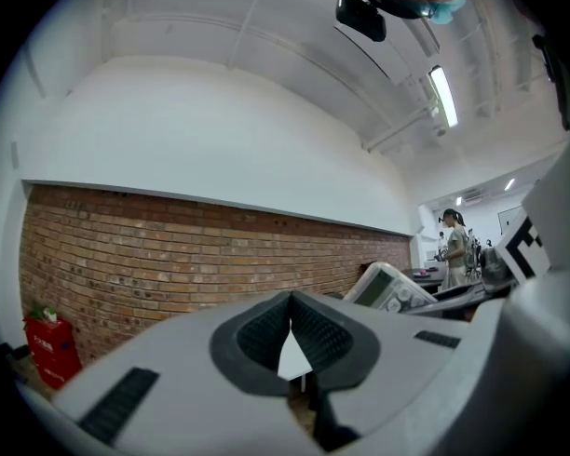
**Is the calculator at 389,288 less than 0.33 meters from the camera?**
yes

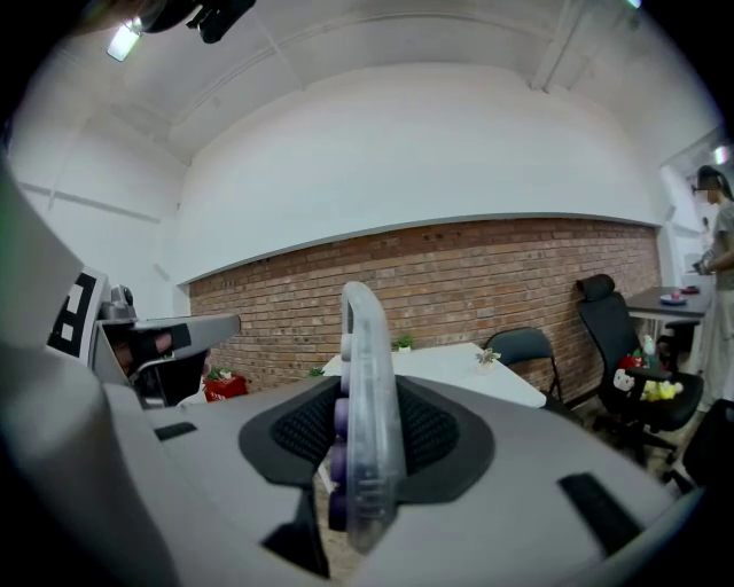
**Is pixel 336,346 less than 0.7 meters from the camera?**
no

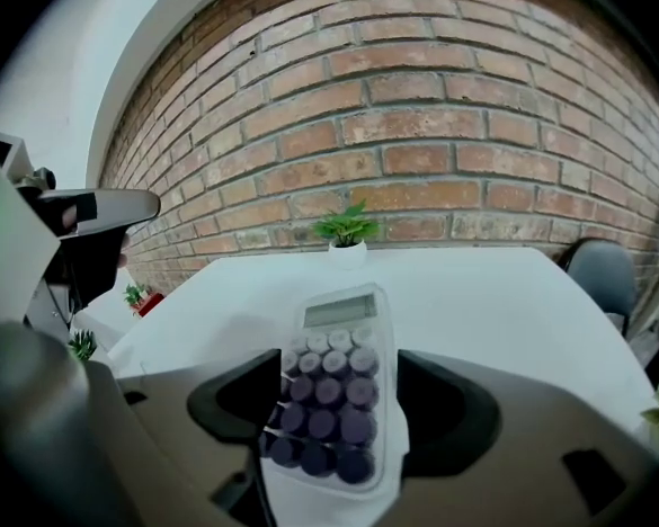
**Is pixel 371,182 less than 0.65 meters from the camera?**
yes

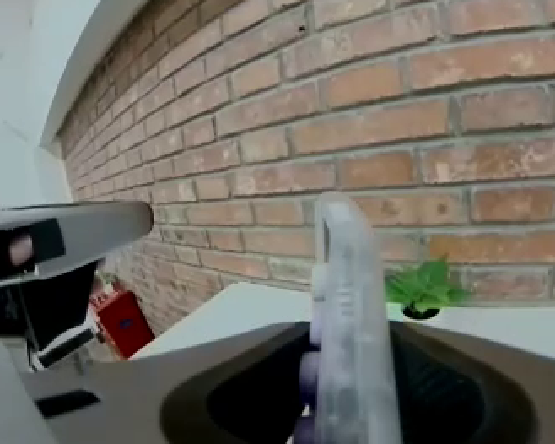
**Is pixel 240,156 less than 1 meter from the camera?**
yes

